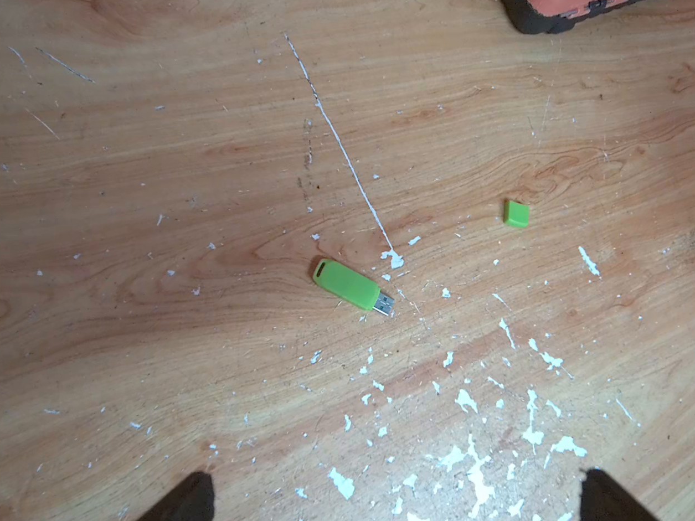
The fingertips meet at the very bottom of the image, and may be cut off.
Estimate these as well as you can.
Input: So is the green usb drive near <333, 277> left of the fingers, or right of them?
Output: left
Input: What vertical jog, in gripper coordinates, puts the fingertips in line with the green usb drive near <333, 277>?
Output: down by 2.0 cm
